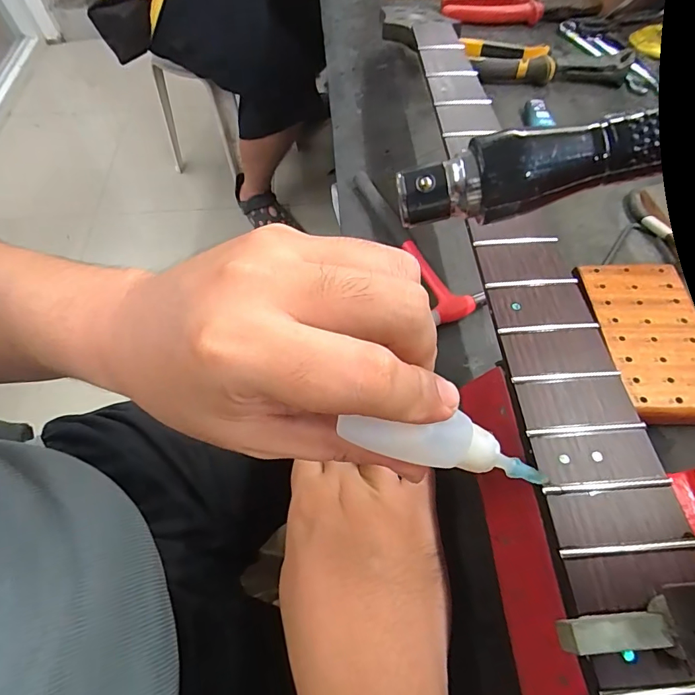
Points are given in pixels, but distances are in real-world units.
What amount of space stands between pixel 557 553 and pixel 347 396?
0.390 feet

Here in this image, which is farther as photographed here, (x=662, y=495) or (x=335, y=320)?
(x=662, y=495)

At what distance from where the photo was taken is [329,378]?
12.2 centimetres

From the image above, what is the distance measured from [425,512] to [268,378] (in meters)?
0.157

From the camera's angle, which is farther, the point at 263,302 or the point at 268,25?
the point at 268,25

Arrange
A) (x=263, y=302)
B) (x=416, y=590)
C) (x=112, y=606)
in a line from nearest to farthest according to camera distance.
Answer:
1. (x=263, y=302)
2. (x=416, y=590)
3. (x=112, y=606)

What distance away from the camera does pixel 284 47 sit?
3.592 feet

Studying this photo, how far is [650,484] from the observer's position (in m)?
0.185

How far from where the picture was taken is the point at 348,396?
12.4 centimetres

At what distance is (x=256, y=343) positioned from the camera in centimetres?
12.6

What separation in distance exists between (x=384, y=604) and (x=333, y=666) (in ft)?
0.111

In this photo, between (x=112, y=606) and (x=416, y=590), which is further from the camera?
(x=112, y=606)

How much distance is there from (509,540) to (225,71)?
124.8 centimetres

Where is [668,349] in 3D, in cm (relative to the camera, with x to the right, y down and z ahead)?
(21.7, 0.2, 29.2)

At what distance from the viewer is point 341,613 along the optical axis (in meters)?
0.206

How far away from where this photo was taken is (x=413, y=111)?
0.475m

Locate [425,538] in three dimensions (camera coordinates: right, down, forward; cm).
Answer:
(4.2, 10.3, 23.3)

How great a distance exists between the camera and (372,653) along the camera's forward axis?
0.637 ft

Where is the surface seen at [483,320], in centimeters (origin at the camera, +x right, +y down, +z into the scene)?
(10.6, -2.1, 33.5)

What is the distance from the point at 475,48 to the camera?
1.635 ft

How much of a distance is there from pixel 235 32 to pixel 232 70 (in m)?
0.082

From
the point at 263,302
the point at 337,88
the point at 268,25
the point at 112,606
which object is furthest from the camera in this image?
the point at 268,25
